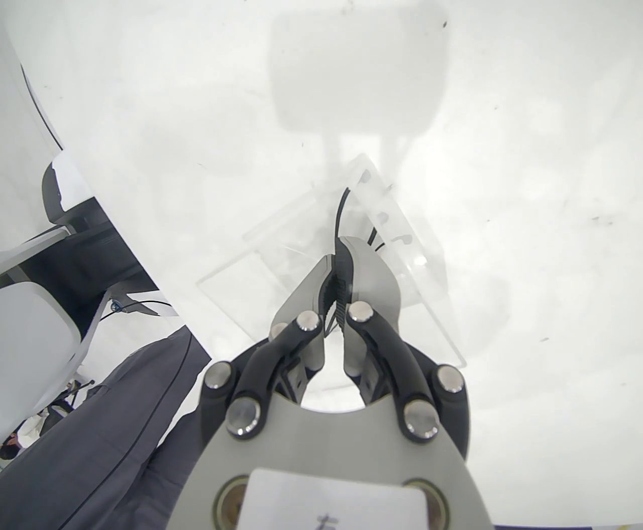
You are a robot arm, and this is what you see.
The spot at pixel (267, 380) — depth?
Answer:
67mm or so.
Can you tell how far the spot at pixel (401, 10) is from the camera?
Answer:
80mm from the camera.
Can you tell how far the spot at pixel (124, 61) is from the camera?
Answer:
Maybe 106mm.
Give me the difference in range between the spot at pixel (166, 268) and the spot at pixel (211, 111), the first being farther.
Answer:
The gap is 69mm.
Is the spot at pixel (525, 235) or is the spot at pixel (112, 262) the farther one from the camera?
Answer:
That would be the spot at pixel (112, 262).
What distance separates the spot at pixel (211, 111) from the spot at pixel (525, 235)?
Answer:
Looks like 157mm.
